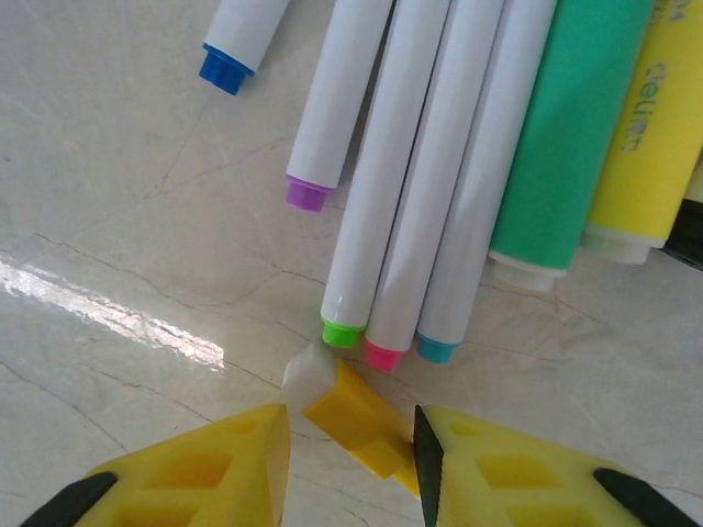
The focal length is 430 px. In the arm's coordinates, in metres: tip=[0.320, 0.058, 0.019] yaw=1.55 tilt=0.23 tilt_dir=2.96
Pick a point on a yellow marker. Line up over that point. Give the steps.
Yellow marker: pixel (321, 384)
Spot straight below the gripper: (353, 427)
Offset right in the picture ≈ -0.007 m
Offset up in the picture ≈ 0.013 m
Picture right, in the arm's axes = (cos(yaw), sin(yaw)) = (cos(1.55), sin(1.55)) = (0.021, 1.000)
Picture up, in the arm's axes = (-sin(yaw), cos(yaw)) = (-1.000, 0.021)
Move = offset right * picture right + offset up * picture up = -0.007 * (0.021, 1.000) + 0.013 * (-1.000, 0.021) = (-0.013, -0.007) m
New position = tip + move = (0.320, 0.058) + (-0.013, -0.007) = (0.307, 0.051) m
Length of the move = sqrt((-0.013)^2 + (-0.007)^2) = 0.015 m
Lined up already (within 0.02 m)? 0.015 < 0.02, so yes
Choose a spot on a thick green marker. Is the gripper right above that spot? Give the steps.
Thick green marker: pixel (594, 38)
Spot straight below the gripper: (353, 427)
Offset right in the picture ≈ 0.039 m
Offset up in the picture ≈ 0.075 m
Picture right, in the arm's axes = (cos(yaw), sin(yaw)) = (cos(1.55), sin(1.55)) = (0.021, 1.000)
Picture up, in the arm's axes = (-sin(yaw), cos(yaw)) = (-1.000, 0.021)
Move = offset right * picture right + offset up * picture up = 0.039 * (0.021, 1.000) + 0.075 * (-1.000, 0.021) = (-0.074, 0.041) m
New position = tip + move = (0.320, 0.058) + (-0.074, 0.041) = (0.246, 0.099) m
Length of the move = sqrt((-0.074)^2 + 0.041^2) = 0.085 m
Lined up (within 0.02 m)? 0.085 >= 0.02, so no
